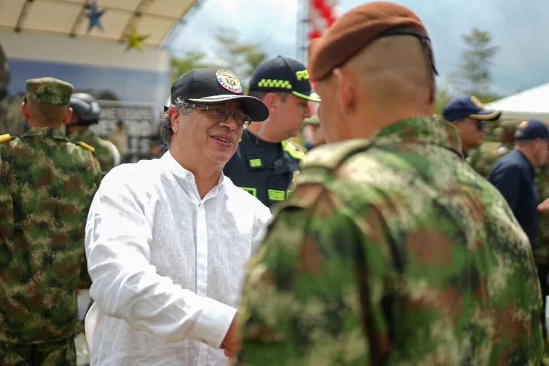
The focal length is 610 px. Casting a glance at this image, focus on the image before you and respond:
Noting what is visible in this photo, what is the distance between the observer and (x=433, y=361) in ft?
3.76

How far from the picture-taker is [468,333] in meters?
1.20

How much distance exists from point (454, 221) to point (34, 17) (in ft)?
44.3

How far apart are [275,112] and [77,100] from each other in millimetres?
2985

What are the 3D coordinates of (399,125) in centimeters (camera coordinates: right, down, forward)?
(27, -12, 131)

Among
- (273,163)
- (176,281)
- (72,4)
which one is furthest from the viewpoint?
(72,4)

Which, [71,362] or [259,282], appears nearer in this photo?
[259,282]

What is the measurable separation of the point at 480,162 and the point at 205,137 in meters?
5.37

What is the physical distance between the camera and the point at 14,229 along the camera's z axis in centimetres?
379

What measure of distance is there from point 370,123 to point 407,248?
0.32m

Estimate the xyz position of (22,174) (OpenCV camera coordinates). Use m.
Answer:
(-1.58, -0.05, 3.81)

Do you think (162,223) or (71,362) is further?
(71,362)

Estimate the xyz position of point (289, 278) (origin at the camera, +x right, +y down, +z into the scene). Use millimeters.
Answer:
(27, 173, 1100)

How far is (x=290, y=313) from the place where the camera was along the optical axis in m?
1.09

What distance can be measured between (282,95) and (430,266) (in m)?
2.87

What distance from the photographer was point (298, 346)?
1.08 meters

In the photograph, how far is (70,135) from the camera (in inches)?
238

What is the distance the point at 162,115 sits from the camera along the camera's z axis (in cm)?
278

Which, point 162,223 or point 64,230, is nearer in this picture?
point 162,223

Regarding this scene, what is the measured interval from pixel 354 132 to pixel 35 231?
10.0ft

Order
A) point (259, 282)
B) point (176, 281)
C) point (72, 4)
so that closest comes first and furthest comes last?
point (259, 282) < point (176, 281) < point (72, 4)

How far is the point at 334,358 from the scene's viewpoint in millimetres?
1066

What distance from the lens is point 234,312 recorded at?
5.98ft
